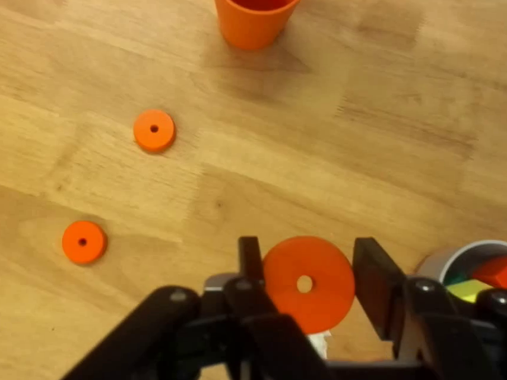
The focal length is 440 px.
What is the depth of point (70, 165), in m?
0.387
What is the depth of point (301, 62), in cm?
40.2
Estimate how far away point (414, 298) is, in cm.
12.0
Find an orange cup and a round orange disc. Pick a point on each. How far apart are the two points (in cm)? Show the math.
Orange cup: at (253, 19), depth ≈ 32.6 cm
Round orange disc: at (84, 239), depth ≈ 38.0 cm
Difference in the image plane ≈ 22.1 cm
Depth difference = 38.0 − 32.6 = 5.4 cm
Total distance = √(difference in the image plane² + depth difference²) = √(22.1² + 5.4²) = 22.8 cm
